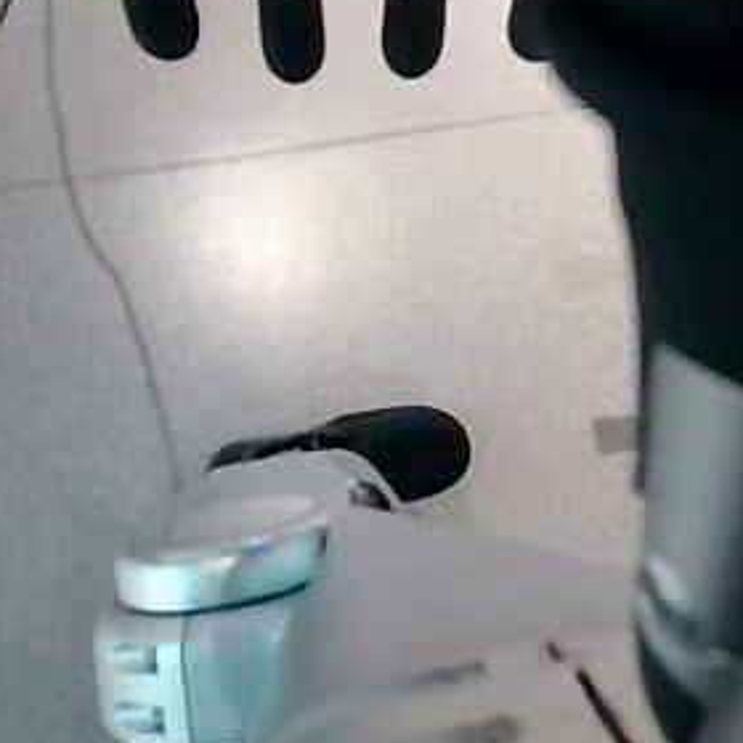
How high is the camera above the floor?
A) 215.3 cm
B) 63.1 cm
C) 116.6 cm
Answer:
B
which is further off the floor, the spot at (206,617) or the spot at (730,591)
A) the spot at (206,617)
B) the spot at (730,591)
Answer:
B
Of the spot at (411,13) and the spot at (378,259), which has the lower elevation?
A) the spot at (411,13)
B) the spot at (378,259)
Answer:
B
